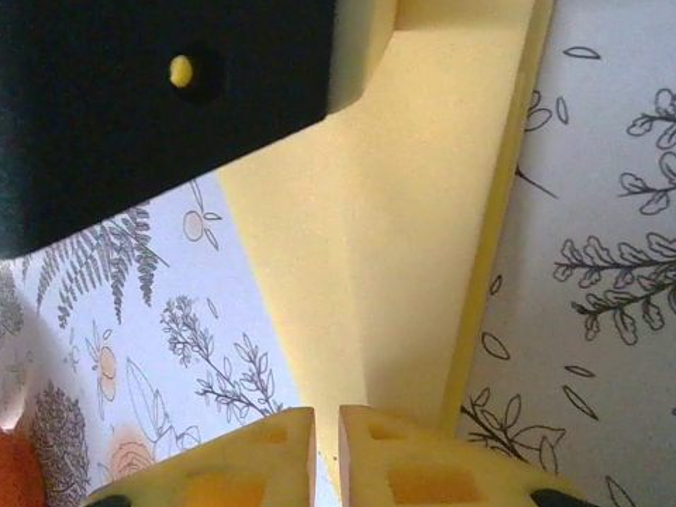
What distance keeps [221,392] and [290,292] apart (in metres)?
0.039

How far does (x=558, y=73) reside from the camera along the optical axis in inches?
3.06

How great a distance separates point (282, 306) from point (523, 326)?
51mm

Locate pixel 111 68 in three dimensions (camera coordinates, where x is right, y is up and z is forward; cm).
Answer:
(-1.9, 1.5, 4.4)

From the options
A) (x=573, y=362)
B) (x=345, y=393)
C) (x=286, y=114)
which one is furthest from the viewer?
(x=345, y=393)

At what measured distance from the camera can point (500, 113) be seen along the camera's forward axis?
3.23 inches

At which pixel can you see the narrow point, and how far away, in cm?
[416,238], 9.3 cm

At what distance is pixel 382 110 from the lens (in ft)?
0.304

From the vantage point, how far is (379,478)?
6.9 cm

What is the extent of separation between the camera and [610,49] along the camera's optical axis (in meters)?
0.073

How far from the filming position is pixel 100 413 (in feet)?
0.599

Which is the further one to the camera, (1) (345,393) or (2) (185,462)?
(1) (345,393)

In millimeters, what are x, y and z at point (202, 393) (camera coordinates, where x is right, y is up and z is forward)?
(-35, -36, 142)

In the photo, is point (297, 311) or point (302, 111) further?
point (297, 311)

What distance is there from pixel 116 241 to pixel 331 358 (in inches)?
3.65

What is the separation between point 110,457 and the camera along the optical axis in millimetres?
180

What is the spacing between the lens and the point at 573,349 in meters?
0.080

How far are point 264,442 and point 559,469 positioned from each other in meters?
0.043
